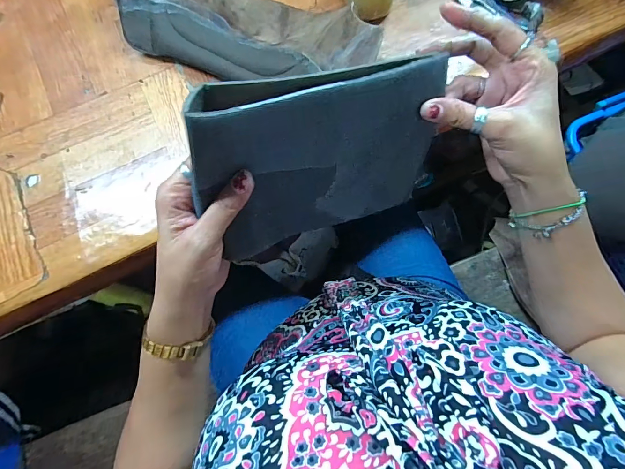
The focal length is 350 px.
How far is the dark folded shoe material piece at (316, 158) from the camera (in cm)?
26.9
